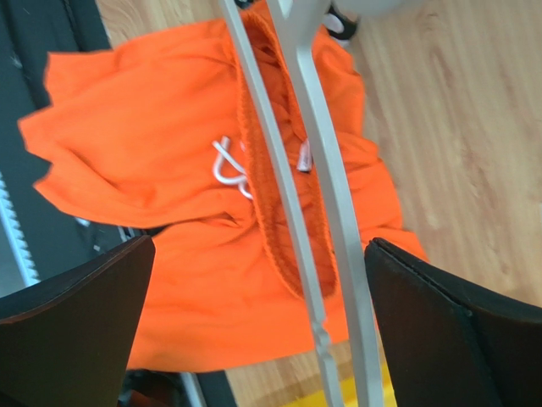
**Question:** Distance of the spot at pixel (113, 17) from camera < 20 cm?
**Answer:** No.

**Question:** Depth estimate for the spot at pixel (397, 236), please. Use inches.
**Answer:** Approximately 16.7 in.

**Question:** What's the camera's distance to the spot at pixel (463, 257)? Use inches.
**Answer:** Approximately 18.1 in.

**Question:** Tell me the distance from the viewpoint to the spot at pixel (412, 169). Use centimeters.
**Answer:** Approximately 44.5 cm.

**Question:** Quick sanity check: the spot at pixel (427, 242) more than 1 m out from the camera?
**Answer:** No.

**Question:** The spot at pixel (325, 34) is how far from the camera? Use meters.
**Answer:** Approximately 0.381 m.

